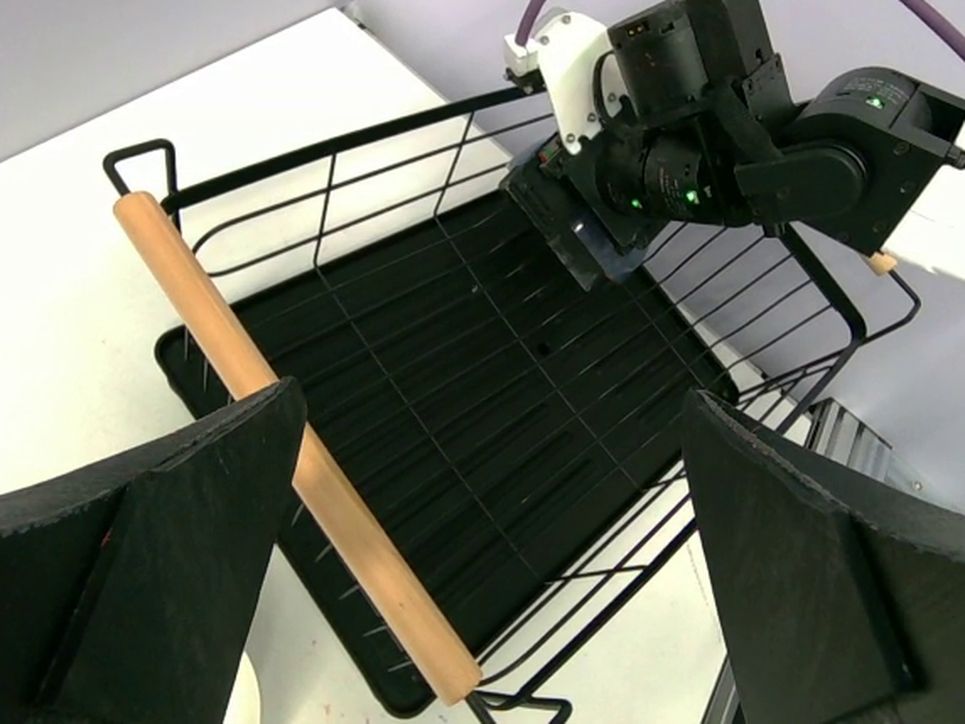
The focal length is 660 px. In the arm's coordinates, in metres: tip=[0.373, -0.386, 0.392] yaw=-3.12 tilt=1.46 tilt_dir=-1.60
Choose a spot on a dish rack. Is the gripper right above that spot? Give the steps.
Dish rack: at (495, 404)
Where the gripper would land: (364, 541)
Offset right in the picture ~ 0.124 m
Offset up in the picture ~ 0.167 m
Picture right, in the arm's axes = (cos(yaw), sin(yaw)) = (cos(-3.12), sin(-3.12)) = (-1.000, -0.022)
Picture up, in the arm's axes = (-sin(yaw), cos(yaw)) = (0.022, -1.000)
Move = offset right * picture right + offset up * picture up = 0.124 * (-1.000, -0.022) + 0.167 * (0.022, -1.000) = (-0.120, -0.170) m
New position = tip + move = (0.373, -0.386) + (-0.120, -0.170) = (0.253, -0.556) m
Distance to move = sqrt((-0.120)**2 + (-0.170)**2) = 0.208 m
Lined up (within 0.02 m)? 0.208 >= 0.02, so no
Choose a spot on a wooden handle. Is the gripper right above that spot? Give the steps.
Wooden handle: at (375, 562)
Where the gripper would land: (364, 541)
Offset right in the picture ~ 0.006 m
Offset up in the picture ~ -0.007 m
Picture right, in the arm's axes = (cos(yaw), sin(yaw)) = (cos(-3.12), sin(-3.12)) = (-1.000, -0.022)
Picture up, in the arm's axes = (-sin(yaw), cos(yaw)) = (0.022, -1.000)
Move = offset right * picture right + offset up * picture up = 0.006 * (-1.000, -0.022) + (-0.007) * (0.022, -1.000) = (-0.006, 0.007) m
New position = tip + move = (0.373, -0.386) + (-0.006, 0.007) = (0.367, -0.379) m
Distance to move = sqrt((-0.006)**2 + 0.007**2) = 0.009 m
Lined up (within 0.02 m)? 0.009 < 0.02, so yes
